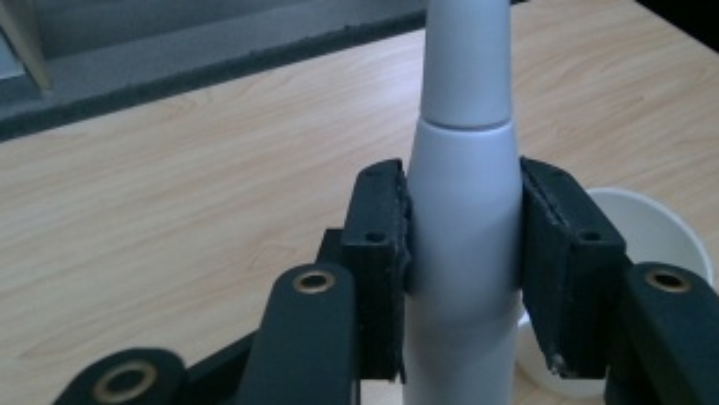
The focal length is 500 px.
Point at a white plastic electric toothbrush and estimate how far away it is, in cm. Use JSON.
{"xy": [463, 172], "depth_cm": 9.0}
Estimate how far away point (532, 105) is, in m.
0.448
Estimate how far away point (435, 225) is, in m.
0.093
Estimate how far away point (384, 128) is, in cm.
41.3
